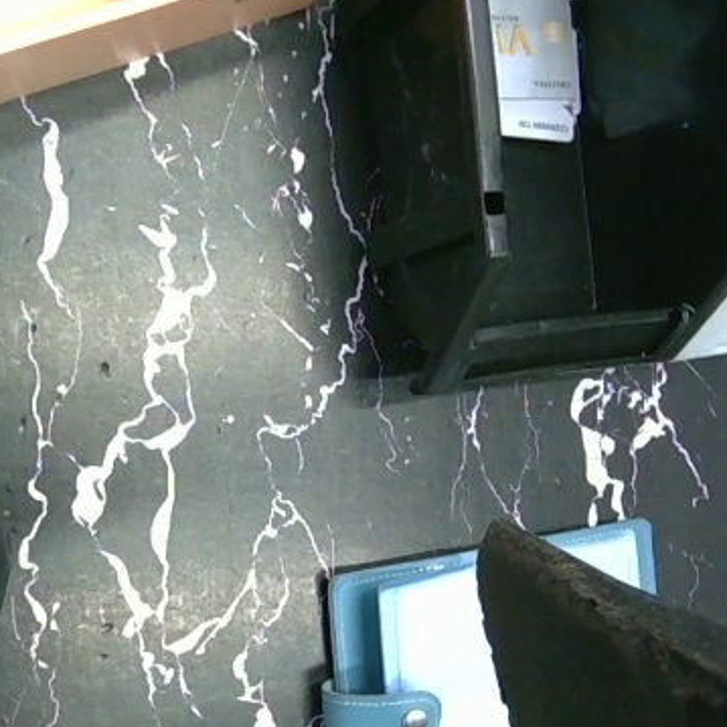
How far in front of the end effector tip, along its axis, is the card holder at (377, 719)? 0.9 in.
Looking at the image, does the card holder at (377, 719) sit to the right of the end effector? Yes.
